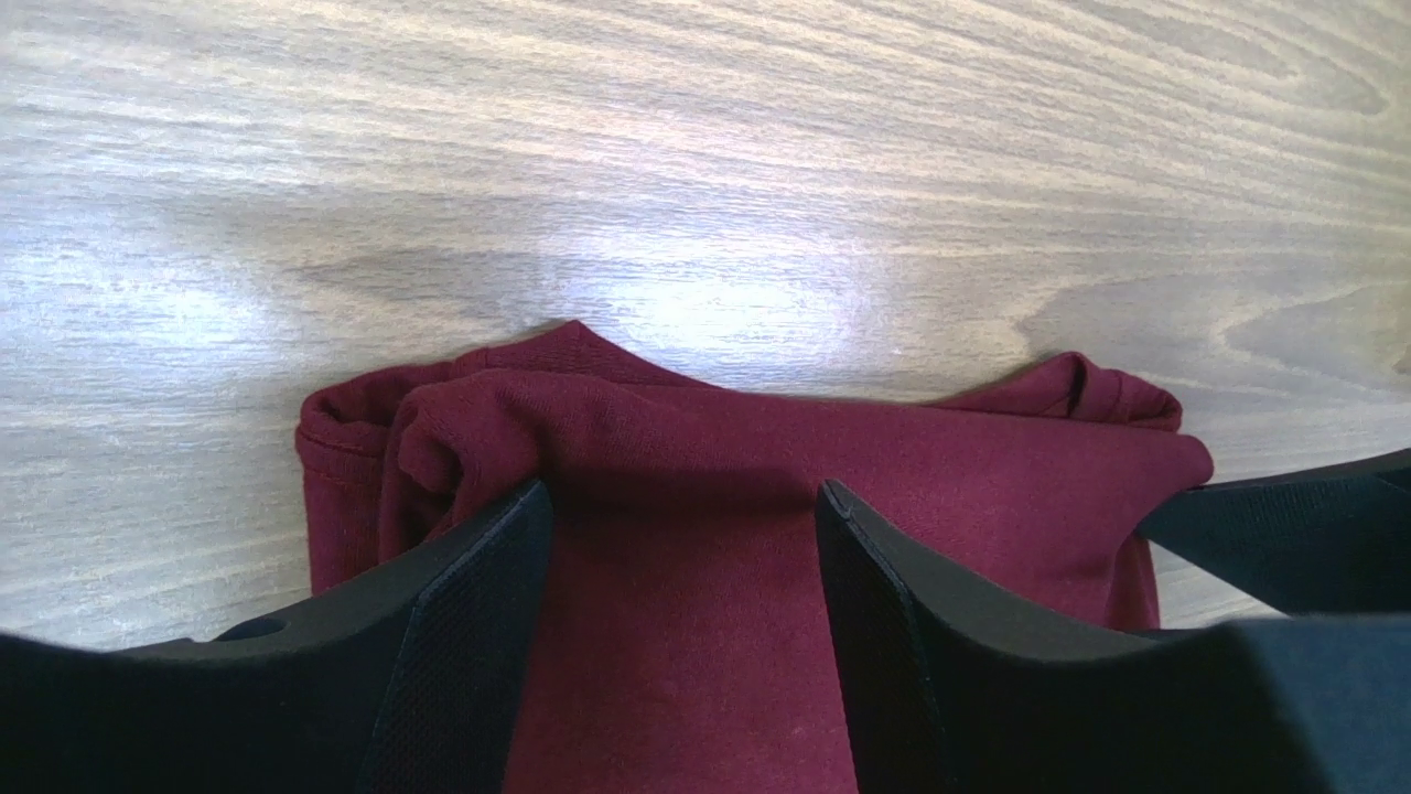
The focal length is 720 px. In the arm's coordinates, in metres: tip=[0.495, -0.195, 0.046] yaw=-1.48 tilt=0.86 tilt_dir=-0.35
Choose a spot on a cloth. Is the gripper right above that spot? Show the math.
Cloth: at (684, 701)
Going straight down, the gripper lands at: (667, 489)
Offset right in the image ~ 0.007 m
Offset up in the image ~ -0.055 m
Image right, in the arm's axes = (cos(yaw), sin(yaw)) = (cos(-1.48), sin(-1.48)) = (0.091, -0.996)
Image up, in the arm's axes = (-sin(yaw), cos(yaw)) = (0.996, 0.091)
Move = offset right * image right + offset up * image up = 0.007 * (0.091, -0.996) + (-0.055) * (0.996, 0.091) = (-0.054, -0.012) m
New position = tip + move = (0.495, -0.195) + (-0.054, -0.012) = (0.441, -0.207) m
Distance to move = sqrt((-0.054)**2 + (-0.012)**2) = 0.055 m
Lined up (within 0.02 m)? 0.055 >= 0.02, so no
